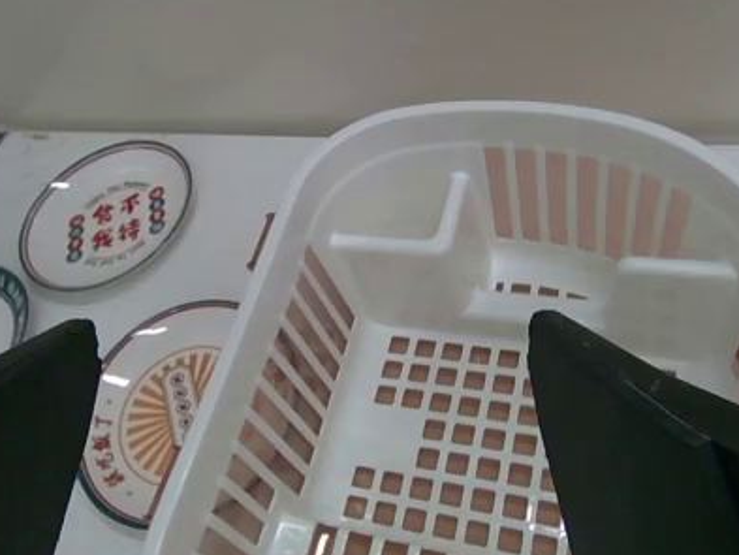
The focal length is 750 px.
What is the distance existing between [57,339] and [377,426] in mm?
452

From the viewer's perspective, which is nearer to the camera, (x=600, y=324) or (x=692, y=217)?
(x=692, y=217)

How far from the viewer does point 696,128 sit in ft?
2.118

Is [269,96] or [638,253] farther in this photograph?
[269,96]

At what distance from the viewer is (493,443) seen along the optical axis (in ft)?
1.758

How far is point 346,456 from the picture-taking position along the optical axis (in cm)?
55.4

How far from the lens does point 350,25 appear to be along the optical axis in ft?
2.118

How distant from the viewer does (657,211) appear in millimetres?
493

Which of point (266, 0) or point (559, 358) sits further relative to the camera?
point (266, 0)

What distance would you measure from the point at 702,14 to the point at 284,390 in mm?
411

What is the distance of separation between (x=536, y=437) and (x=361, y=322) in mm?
160

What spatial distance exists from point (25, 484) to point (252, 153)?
691 mm

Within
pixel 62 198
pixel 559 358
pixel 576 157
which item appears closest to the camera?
pixel 559 358

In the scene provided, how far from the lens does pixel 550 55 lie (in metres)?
0.618

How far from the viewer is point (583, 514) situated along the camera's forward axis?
120 millimetres

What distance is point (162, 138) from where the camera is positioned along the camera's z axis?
83.2cm

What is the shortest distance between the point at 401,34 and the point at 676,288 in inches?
12.58

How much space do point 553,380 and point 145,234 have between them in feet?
2.190

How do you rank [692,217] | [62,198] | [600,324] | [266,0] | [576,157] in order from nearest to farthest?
1. [692,217]
2. [576,157]
3. [600,324]
4. [266,0]
5. [62,198]

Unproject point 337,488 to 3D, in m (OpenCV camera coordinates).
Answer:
(-0.023, 0.150, 0.541)

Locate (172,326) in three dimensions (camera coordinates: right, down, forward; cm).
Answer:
(-18.1, 4.4, 67.7)

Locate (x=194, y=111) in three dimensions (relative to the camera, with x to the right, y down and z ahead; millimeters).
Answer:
(-193, -183, 805)

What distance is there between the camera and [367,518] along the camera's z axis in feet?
1.724
